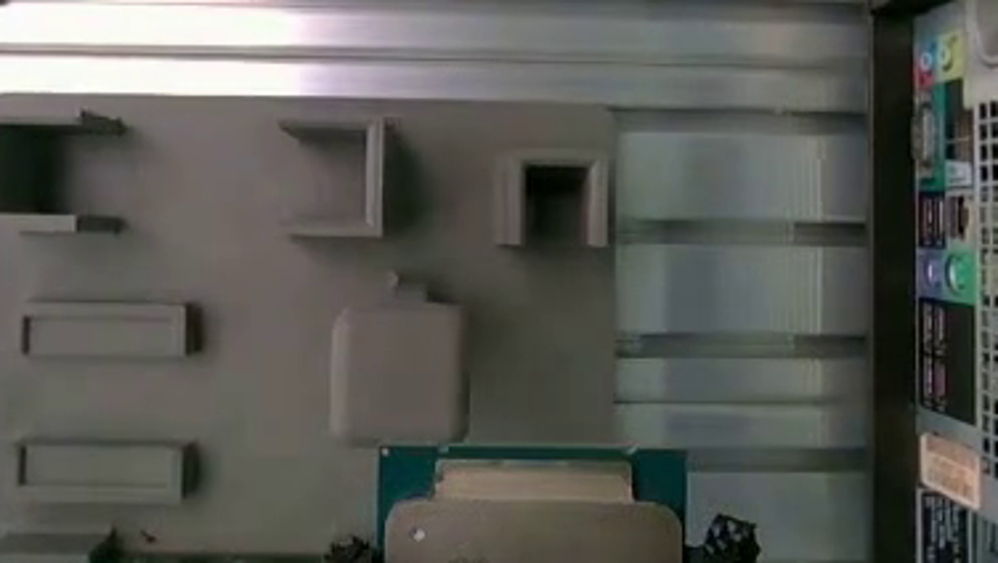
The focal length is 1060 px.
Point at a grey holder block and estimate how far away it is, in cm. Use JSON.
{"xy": [550, 192], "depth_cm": 35.5}
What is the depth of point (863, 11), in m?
0.377
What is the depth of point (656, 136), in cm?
37.3
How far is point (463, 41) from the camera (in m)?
0.373
